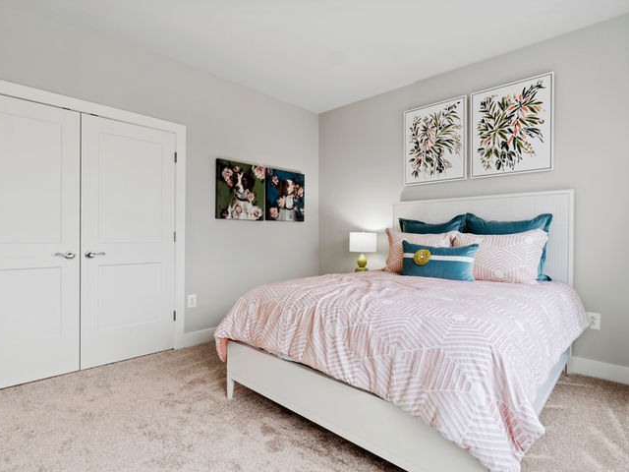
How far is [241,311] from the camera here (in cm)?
204

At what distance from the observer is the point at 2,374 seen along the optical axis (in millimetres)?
2247

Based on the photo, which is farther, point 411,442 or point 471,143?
point 471,143

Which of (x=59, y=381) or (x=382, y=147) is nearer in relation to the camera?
(x=59, y=381)

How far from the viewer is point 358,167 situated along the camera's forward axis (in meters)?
4.00

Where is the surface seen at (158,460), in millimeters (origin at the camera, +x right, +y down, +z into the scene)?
(-683, 984, 1532)

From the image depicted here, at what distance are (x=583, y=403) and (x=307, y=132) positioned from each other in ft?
11.7

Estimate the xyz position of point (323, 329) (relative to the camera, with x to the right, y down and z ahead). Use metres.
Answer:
(0.04, 0.43, 1.60)

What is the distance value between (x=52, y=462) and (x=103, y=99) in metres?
2.38

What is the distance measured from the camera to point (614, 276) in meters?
2.46

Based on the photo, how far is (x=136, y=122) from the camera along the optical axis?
2.82 m

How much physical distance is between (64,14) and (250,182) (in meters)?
1.88

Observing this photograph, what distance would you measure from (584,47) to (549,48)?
0.73ft

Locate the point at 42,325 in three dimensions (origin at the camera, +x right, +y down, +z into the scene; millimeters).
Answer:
(-1878, 622, 2408)

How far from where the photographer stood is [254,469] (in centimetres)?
148

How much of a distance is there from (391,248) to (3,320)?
282 centimetres

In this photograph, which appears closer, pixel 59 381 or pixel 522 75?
pixel 59 381

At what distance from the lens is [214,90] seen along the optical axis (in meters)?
3.36

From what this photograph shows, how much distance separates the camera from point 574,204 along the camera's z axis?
8.54 feet

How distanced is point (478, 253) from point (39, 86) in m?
3.25

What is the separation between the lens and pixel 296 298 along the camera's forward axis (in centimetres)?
182

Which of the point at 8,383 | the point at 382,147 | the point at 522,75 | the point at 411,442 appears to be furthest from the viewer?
the point at 382,147

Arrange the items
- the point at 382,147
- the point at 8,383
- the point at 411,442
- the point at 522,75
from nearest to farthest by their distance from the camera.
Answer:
the point at 411,442, the point at 8,383, the point at 522,75, the point at 382,147
